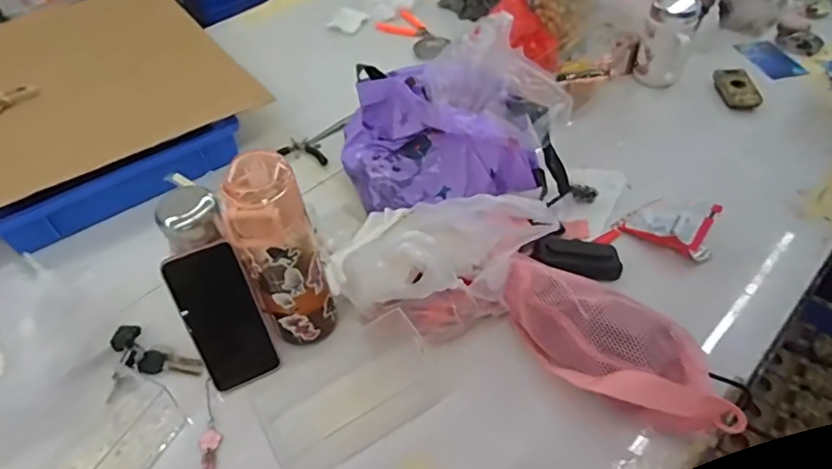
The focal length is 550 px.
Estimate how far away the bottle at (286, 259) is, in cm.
57.5
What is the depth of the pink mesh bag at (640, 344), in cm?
57.7
